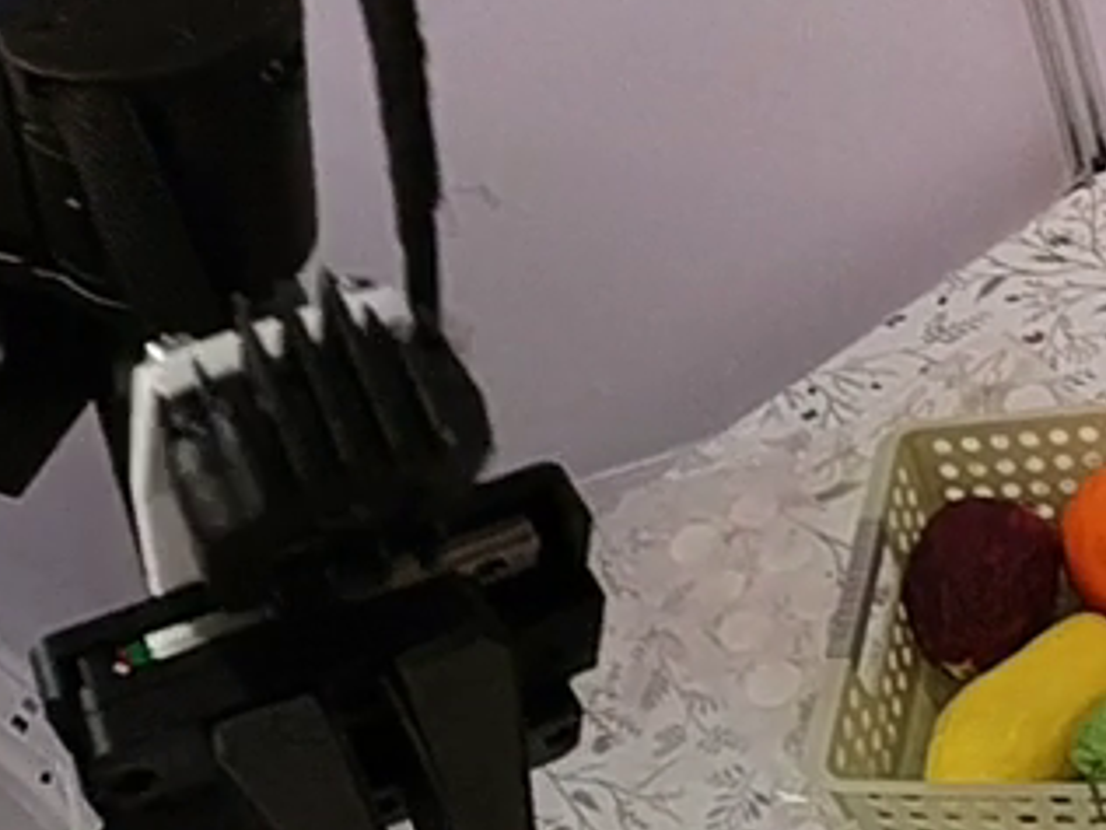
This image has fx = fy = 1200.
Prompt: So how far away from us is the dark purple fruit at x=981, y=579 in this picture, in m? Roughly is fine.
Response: Roughly 0.50 meters.

